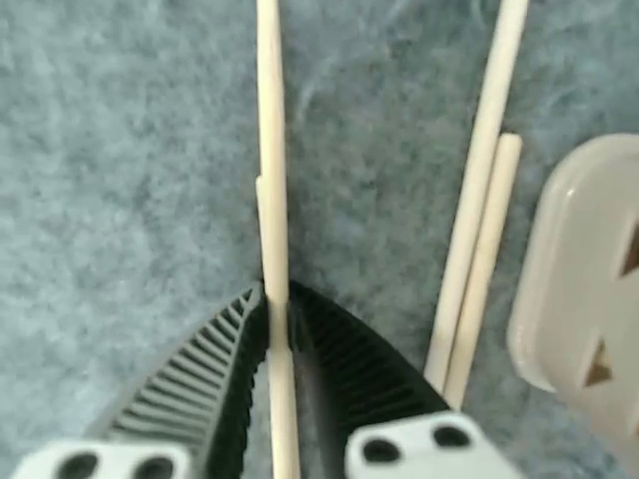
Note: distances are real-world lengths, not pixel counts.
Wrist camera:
- the point at [554, 61] distance from the point at [530, 94]: 1.0 cm.
- the point at [149, 412] distance from the point at [265, 400]: 6.5 cm.
- the point at [124, 165] distance from the point at [474, 134]: 9.6 cm.
- the point at [149, 412] depth estimate: 8.5 cm.
